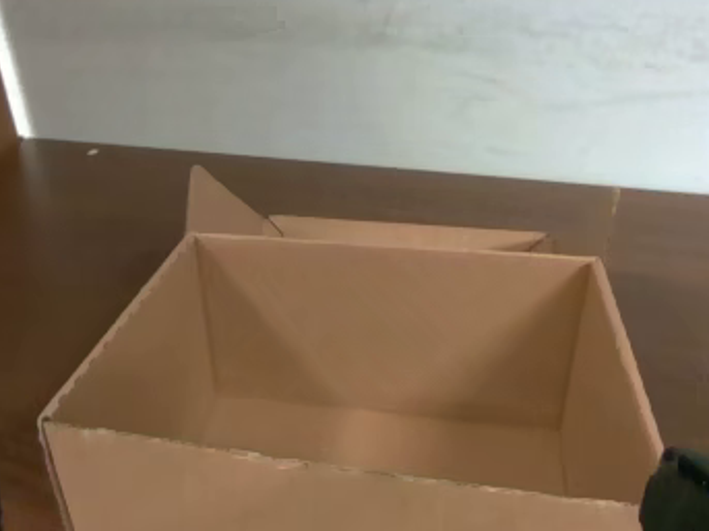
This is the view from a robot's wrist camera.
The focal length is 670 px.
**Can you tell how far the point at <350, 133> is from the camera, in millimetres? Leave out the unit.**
657

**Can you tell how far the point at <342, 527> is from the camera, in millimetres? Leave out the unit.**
210

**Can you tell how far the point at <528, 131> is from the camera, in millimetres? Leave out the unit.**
607

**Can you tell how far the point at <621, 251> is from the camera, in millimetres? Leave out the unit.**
503

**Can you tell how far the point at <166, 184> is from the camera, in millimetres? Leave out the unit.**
630

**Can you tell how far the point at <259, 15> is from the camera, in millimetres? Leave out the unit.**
623

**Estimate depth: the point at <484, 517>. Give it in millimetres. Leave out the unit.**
199

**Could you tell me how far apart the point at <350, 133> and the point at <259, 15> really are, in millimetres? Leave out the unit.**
140

